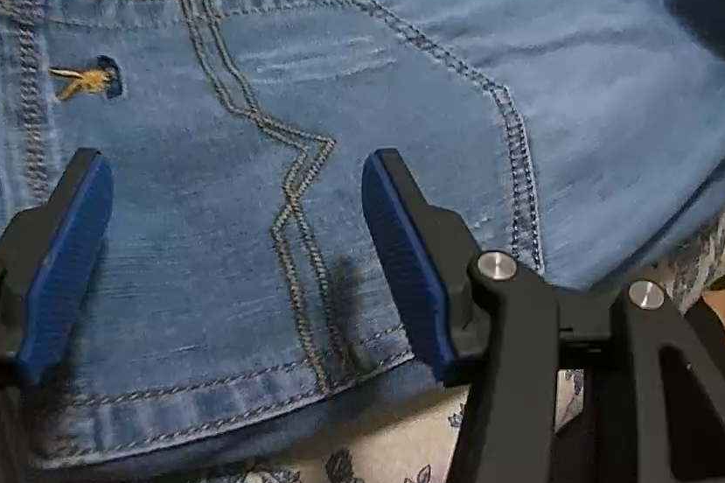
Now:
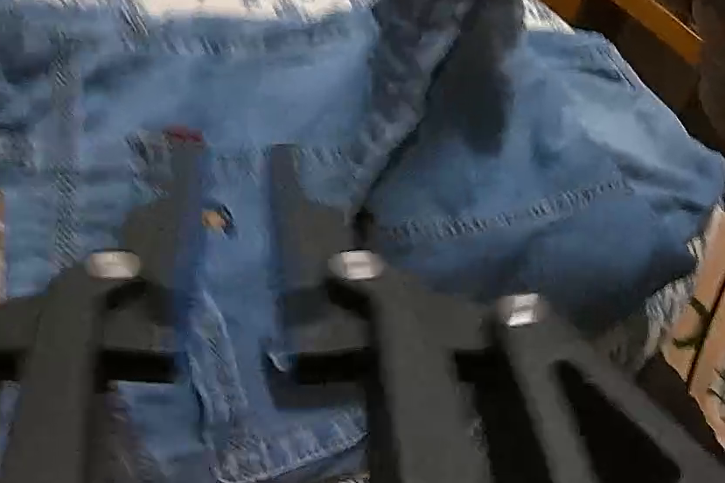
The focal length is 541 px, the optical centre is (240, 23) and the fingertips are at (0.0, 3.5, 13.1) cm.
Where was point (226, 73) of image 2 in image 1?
out of view
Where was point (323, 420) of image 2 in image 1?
[215, 384]
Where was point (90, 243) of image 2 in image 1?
out of view
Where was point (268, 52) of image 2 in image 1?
out of view
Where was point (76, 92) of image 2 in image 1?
out of view
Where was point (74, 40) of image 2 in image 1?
out of view
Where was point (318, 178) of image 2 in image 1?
[246, 28]
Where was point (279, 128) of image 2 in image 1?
out of view
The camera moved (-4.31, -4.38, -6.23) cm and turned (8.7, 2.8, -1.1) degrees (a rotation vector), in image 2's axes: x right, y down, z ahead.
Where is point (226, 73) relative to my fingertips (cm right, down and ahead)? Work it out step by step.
In image 1: out of view, so can't triangulate
Depth by eye: about 27.9 cm
Right of the camera = (x - centre x) * depth / focal length = (226 - 240) * 27.9 / 541 = -0.7 cm
Down from the camera = (y - centre y) * depth / focal length = (73 - 23) * 27.9 / 541 = 2.6 cm
From the fingertips = (right, down, depth) - fingertips = (-0.7, 2.6, 27.9) - (0.0, 3.5, 13.1) = (-0.7, -0.9, 14.8) cm
Would the fingertips close on that exact spot? no
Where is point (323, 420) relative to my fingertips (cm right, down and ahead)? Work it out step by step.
In image 1: (215, 384)
Lens distortion: too large to triangulate
Depth by eye: about 15.1 cm
Right of the camera: about 2.9 cm
Down from the camera: about 14.0 cm
From the fingertips = (right, down, depth) - fingertips = (2.9, 14.0, 15.1) - (0.0, 3.5, 13.1) = (2.9, 10.5, 2.0) cm
Would the fingertips close on that exact spot? no
